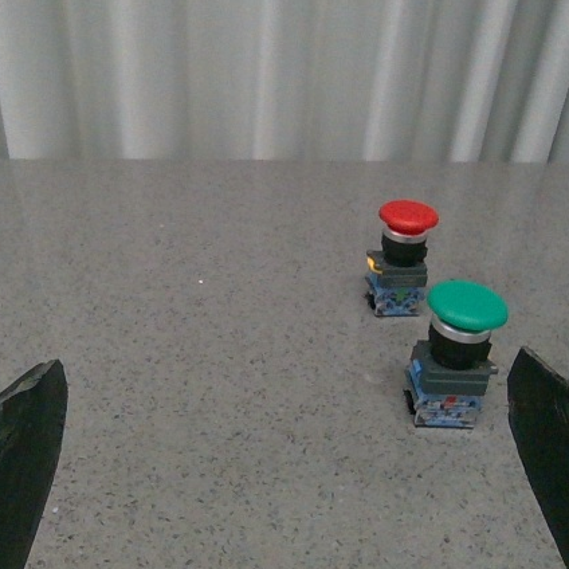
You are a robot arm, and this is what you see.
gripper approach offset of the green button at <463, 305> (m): 0.129
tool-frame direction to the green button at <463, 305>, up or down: down
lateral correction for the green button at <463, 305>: right
